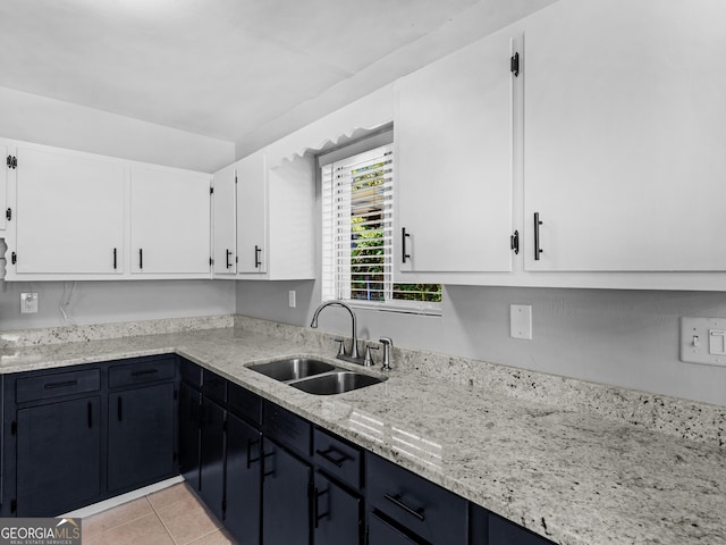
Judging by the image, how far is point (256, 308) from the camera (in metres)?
3.27

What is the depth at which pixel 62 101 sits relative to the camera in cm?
270

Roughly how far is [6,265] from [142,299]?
2.83 feet

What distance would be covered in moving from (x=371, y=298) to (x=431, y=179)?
1.03m

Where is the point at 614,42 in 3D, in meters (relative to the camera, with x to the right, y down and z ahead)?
(0.64, -0.59, 1.03)

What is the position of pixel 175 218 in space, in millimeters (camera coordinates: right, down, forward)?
(-1350, -388, 2889)

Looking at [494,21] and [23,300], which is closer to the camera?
[494,21]

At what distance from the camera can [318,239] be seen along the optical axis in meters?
2.66

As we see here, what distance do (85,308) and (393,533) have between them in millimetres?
2643

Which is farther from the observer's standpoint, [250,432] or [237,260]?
[237,260]

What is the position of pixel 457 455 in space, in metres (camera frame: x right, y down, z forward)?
(0.25, 0.49, 1.08)

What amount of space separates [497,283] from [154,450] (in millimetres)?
2342

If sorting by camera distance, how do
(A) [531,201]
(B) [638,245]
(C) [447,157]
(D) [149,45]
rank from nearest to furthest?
(B) [638,245]
(A) [531,201]
(C) [447,157]
(D) [149,45]

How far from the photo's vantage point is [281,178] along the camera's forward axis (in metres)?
2.55

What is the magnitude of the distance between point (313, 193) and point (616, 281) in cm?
200

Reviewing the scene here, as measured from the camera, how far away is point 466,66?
1.36m

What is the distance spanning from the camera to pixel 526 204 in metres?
1.20

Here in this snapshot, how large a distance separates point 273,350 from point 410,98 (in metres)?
1.65

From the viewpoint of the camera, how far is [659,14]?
37.5 inches

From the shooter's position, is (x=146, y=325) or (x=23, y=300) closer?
(x=23, y=300)

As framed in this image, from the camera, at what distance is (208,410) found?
87.0 inches

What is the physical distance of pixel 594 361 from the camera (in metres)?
1.37

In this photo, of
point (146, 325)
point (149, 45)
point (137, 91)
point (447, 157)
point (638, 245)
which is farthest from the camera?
point (146, 325)
